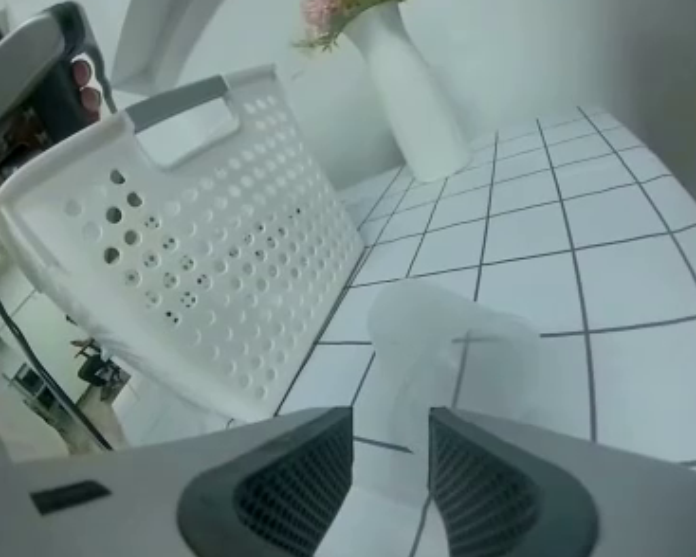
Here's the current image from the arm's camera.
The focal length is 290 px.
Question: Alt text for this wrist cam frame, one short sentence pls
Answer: A robot gripper faces a white tiled surface with a plastic basket and a vase of flowers on it.

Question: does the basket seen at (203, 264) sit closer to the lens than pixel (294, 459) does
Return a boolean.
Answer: False

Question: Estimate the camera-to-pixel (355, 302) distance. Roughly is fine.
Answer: 27 cm

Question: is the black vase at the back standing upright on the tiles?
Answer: The vase is white, not black, but yes, it's standing.

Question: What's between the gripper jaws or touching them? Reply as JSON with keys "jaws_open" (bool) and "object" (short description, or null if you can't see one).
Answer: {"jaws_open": true, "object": "translucent whitish item between or just beyond the jaws, contact unclear"}

